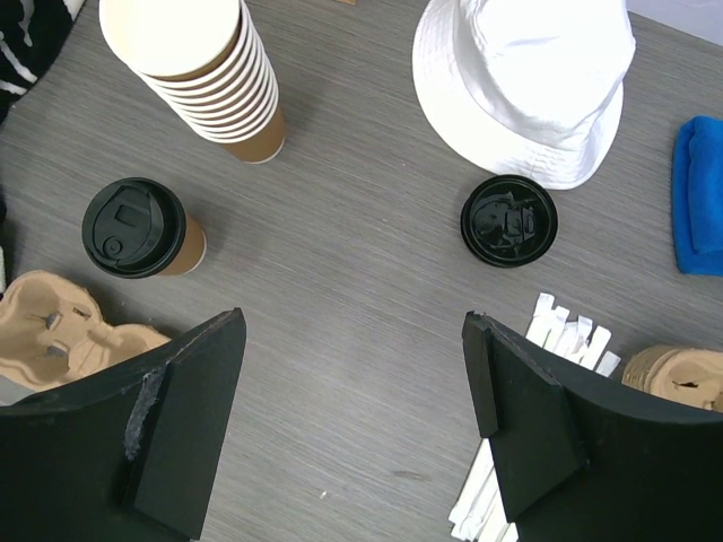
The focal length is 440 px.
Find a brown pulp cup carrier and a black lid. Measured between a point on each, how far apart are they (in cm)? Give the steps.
Brown pulp cup carrier: at (57, 339), depth ≈ 45.9 cm
Black lid: at (508, 225), depth ≈ 43.9 cm
Gap in the image plane ≈ 48.0 cm
Depth gap = 45.9 - 43.9 = 2.0 cm
Distance = sqrt(gap in the image plane^2 + depth gap^2) = sqrt(48.0^2 + 2.0^2) = 48.0 cm
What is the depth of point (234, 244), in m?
0.468
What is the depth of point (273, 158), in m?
0.478
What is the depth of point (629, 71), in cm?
47.7
